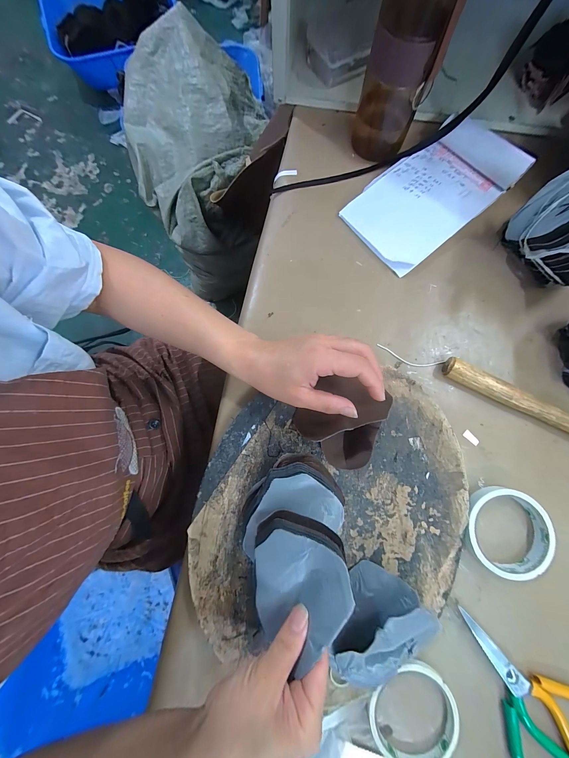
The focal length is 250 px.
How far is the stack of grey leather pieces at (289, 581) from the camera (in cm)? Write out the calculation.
Edges: (271, 513), (303, 677)
Real span ≈ 15.1 cm
Span in the image = √((303 - 271)² + (677 - 513)²) = 167 px
Depth = focal length · real span / span in the image = 250 · 15.1 / 167 = 22.6 cm
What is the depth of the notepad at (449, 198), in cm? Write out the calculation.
Edges: (368, 248), (503, 138)
Real span ≈ 24.3 cm
Span in the image = √((503 - 368)² + (248 - 138)²) = 174 px
Depth = focal length · real span / span in the image = 250 · 24.3 / 174 = 34.9 cm
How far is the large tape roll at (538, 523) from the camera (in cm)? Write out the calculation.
Edges: (511, 489), (511, 580)
Real span ≈ 10.2 cm
Span in the image = 580 - 489 = 91 px
Depth = focal length · real span / span in the image = 250 · 10.2 / 91 = 28.0 cm
